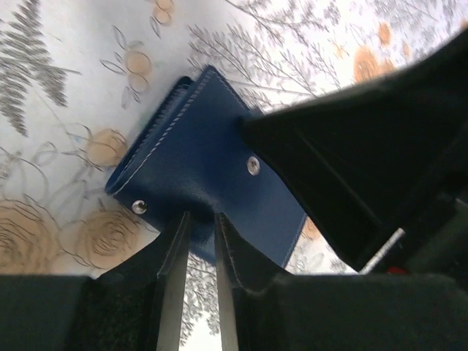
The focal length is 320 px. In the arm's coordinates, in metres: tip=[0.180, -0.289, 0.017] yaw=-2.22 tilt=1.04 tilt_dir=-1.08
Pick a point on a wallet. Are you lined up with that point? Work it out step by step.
Wallet: pixel (189, 168)
Where the gripper would land, going straight down: (198, 217)
Offset right in the picture ≈ -0.005 m
Offset up in the picture ≈ 0.024 m
Picture right, in the arm's axes = (cos(yaw), sin(yaw)) = (cos(-2.22), sin(-2.22)) = (-0.605, -0.797)
Picture up, in the arm's axes = (-sin(yaw), cos(yaw)) = (0.797, -0.605)
Move = offset right × picture right + offset up × picture up = -0.005 × (-0.605, -0.797) + 0.024 × (0.797, -0.605) = (0.022, -0.011) m
Goal = tip + move = (0.180, -0.289) + (0.022, -0.011) = (0.202, -0.300) m
Distance to move = √(0.022² + (-0.011)²) = 0.025 m
Lined up (within 0.02 m)? 0.025 ≥ 0.02, so no
